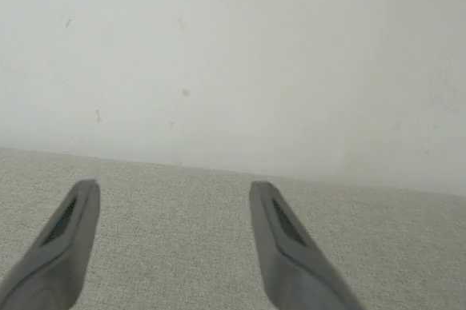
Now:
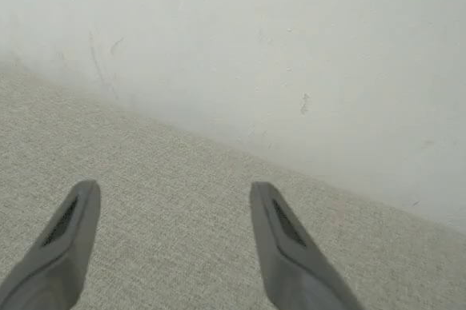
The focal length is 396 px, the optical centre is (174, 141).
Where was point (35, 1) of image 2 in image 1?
out of view
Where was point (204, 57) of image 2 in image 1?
[24, 97]
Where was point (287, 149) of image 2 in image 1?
[97, 147]
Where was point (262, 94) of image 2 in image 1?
[69, 115]
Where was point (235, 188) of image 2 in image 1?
[47, 167]
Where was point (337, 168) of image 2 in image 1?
[129, 152]
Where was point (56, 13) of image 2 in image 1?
out of view
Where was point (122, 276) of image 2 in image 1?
out of view
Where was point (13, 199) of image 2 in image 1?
out of view
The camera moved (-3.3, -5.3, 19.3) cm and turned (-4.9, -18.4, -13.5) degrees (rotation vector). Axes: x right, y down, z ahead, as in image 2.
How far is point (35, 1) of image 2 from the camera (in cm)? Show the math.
Same point in image 1: out of view, so can't triangulate
Depth by eye ≈ 51.3 cm
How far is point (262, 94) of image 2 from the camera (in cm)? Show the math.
Same point in image 1: (69, 115)
Lens distortion: small
With the camera's turn undone = (69, 115) rotated by (4.9, 18.4, 13.5) degrees = (210, 73)
Shift in x = 210 - 262 = -52 px
Pixels from centre = 210 - 174 = 36 px
Depth = (focal length * move right - pixels from centre * move ahead) / shift = (396 * (-3.3) - 36 * 19.3) / (-52) = (-1306.8 - 694.8) / (-52) = -2001.6 / (-52) = 38.5 cm
